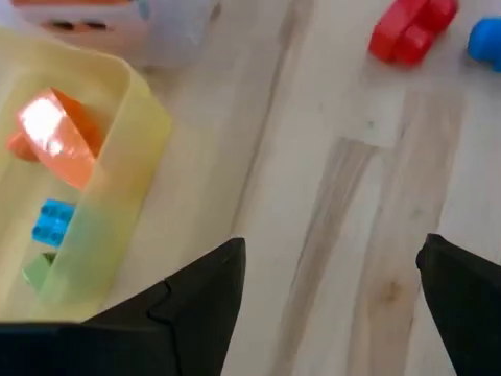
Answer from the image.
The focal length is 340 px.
Q1. What vertical offset, in the gripper frame, lies between the red block near column 416, row 20 and the gripper's approach axis in m?
A1. up: 0.087

Q2. In the approach direction, what's the distance between the fingertips and the small blue block near column 57, row 210 in m? Number only.
A2. 0.139

Q3. The red block near column 416, row 20: still ahead of the fingertips after they advance 0.33m in the direction they face? (Y/N)
A3. N

